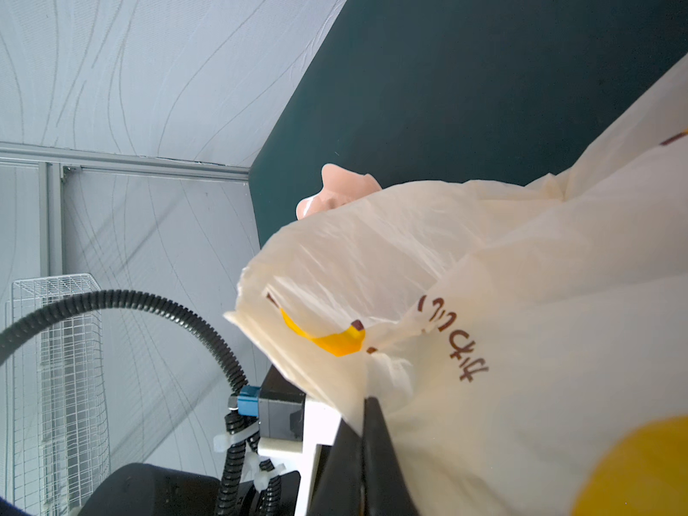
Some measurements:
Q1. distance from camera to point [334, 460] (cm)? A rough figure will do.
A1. ~7cm

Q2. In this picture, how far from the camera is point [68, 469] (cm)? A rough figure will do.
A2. ~55cm

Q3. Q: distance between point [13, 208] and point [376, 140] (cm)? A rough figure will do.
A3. ~72cm

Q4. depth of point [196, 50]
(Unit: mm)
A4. ~471mm

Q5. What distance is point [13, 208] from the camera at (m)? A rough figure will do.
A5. ~0.59m

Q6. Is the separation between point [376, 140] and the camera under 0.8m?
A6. Yes

